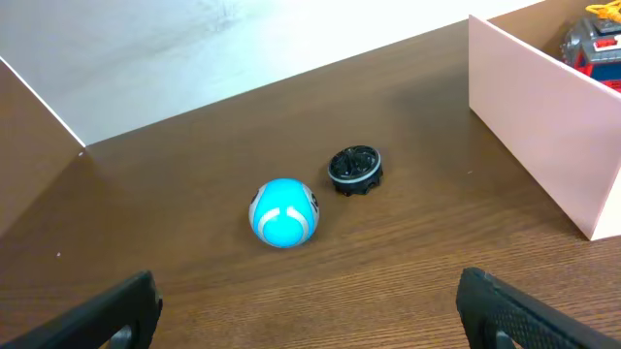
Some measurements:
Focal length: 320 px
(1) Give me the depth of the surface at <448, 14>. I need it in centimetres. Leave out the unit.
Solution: 52
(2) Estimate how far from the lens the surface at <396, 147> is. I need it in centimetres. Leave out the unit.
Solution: 34
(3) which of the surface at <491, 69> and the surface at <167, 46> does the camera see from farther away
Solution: surface at <167, 46>
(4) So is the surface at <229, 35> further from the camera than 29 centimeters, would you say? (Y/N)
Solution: Y
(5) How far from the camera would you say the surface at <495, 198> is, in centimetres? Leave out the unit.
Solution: 25
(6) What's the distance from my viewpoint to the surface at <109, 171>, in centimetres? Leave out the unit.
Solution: 54
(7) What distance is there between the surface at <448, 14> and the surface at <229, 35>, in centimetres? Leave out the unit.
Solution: 37
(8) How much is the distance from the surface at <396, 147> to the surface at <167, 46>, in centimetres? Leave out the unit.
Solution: 45
